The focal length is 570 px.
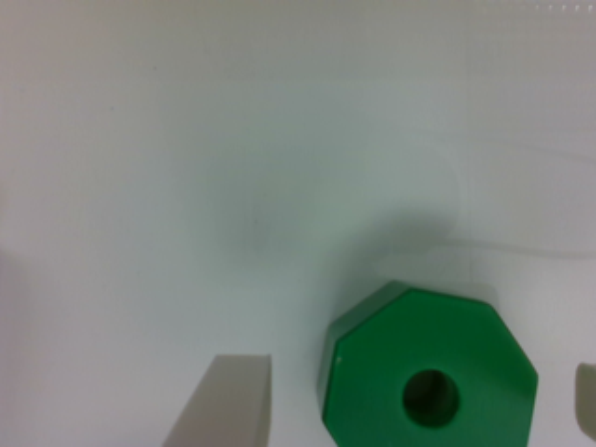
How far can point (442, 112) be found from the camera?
19.4 cm

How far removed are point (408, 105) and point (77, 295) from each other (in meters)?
0.128

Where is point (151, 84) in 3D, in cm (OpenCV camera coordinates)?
(-4.9, -4.6, 19.2)

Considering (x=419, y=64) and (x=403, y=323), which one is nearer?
(x=403, y=323)

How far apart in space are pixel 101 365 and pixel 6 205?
0.062 m

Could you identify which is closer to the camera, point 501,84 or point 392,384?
point 392,384

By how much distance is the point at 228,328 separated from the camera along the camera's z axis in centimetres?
19.2

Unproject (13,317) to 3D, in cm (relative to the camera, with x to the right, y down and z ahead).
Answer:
(-9.4, 3.1, 19.0)

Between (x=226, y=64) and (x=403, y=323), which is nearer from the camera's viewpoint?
(x=403, y=323)

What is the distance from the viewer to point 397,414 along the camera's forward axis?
0.163 meters

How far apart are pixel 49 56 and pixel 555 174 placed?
17.4 cm

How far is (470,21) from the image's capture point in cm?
19.5

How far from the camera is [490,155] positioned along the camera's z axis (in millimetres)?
194

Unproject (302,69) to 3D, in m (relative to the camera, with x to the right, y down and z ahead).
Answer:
(0.001, -0.052, 0.193)

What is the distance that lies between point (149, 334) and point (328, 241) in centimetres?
6.7

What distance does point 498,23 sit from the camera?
0.195 meters

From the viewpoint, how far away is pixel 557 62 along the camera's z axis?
19.5cm

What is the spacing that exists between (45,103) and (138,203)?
0.148ft

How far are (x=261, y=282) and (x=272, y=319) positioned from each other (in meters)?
0.013

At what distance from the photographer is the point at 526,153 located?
0.639ft

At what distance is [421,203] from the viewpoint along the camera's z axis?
194 mm
